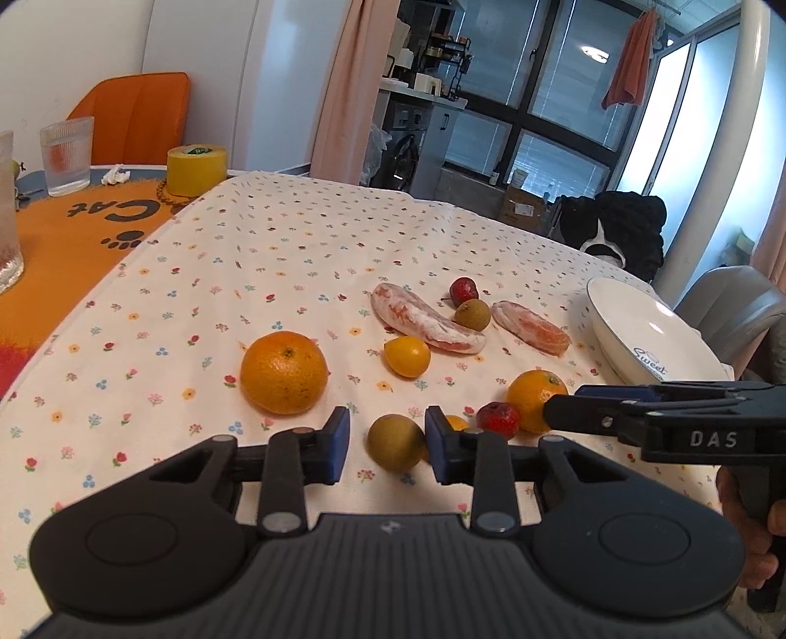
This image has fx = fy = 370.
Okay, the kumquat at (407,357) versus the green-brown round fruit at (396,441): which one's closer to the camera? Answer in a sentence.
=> Between the kumquat at (407,357) and the green-brown round fruit at (396,441), the lens is nearest to the green-brown round fruit.
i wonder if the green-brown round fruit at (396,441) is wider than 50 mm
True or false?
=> False.
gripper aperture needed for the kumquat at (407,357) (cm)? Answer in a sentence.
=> To grasp the kumquat at (407,357), the gripper must open about 2.9 cm.
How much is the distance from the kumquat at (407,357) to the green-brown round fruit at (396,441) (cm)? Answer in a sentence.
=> A straight line from the kumquat at (407,357) to the green-brown round fruit at (396,441) would be 6.3 cm long.
